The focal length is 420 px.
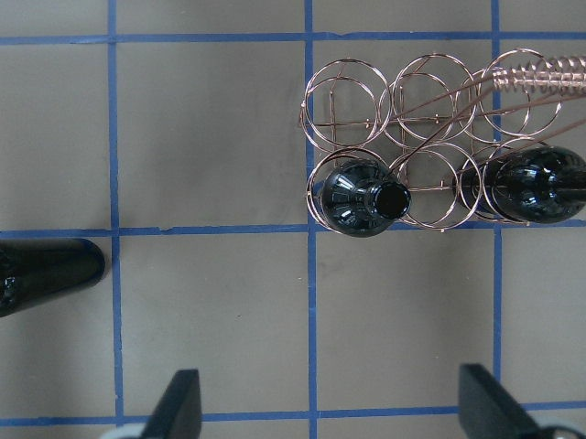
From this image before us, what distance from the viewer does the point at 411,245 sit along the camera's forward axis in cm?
53.9

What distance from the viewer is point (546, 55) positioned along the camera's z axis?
1.764ft

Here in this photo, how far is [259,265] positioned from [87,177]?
240 millimetres

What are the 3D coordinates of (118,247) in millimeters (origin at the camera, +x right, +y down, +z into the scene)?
(-225, 38, 529)

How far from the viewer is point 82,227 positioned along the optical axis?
52.7cm

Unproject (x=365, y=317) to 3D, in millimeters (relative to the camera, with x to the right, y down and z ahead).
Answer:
(86, 129, 540)

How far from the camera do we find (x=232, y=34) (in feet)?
1.720

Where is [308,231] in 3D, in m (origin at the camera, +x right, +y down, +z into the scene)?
(0.012, 0.019, 0.535)

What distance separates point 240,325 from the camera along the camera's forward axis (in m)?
0.536

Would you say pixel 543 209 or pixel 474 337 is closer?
pixel 543 209

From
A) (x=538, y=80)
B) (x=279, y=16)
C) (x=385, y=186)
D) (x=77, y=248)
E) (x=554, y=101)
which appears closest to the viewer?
(x=538, y=80)

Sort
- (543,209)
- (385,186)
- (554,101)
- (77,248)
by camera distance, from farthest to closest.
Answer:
(77,248) > (543,209) > (554,101) > (385,186)

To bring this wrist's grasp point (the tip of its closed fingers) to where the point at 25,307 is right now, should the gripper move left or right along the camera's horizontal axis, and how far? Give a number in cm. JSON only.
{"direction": "left", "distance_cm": 25.5}

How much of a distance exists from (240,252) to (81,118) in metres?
0.257

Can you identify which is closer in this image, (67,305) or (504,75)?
(504,75)

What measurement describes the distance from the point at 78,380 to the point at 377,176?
0.456 meters

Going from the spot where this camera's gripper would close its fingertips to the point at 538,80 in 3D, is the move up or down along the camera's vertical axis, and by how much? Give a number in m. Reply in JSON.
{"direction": "up", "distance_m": 0.129}

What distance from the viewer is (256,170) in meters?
0.531

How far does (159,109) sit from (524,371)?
57.4cm

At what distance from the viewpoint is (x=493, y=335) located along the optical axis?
21.47 inches

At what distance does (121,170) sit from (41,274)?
0.177 metres

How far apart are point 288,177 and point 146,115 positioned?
0.192m

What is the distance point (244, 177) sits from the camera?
20.89 inches

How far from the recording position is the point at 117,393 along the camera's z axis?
0.534 meters

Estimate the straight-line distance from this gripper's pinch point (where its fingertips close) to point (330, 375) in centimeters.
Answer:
40.8

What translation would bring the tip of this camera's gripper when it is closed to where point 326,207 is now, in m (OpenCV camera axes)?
(0.014, -0.069, 0.216)

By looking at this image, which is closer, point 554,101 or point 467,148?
point 554,101
